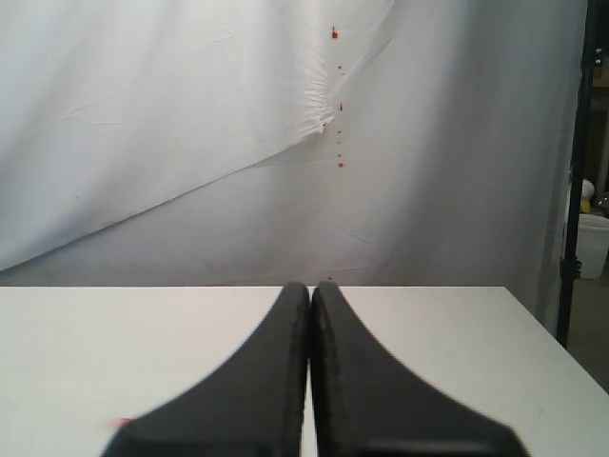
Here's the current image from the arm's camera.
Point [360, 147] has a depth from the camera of 36.6 inches.
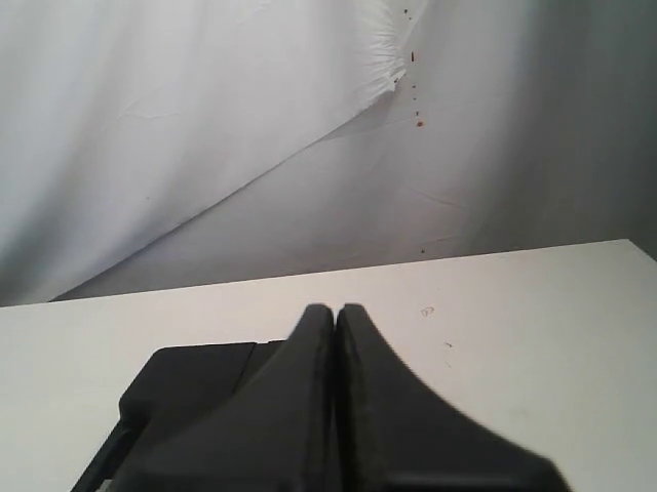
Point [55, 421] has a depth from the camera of 19.4 inches.
